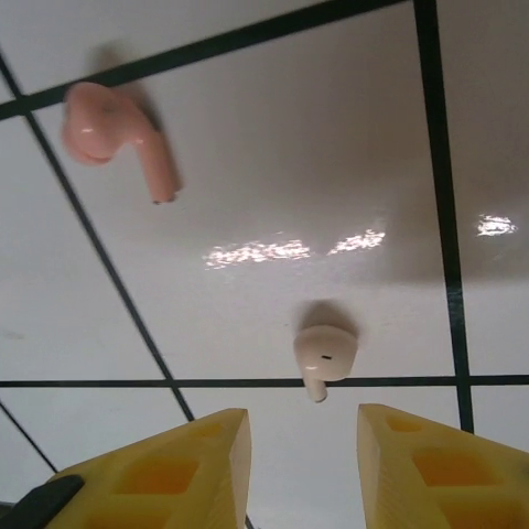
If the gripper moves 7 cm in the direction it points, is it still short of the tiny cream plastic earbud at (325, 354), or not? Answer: Nope
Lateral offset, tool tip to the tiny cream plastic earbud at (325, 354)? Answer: Right by 0.7 cm
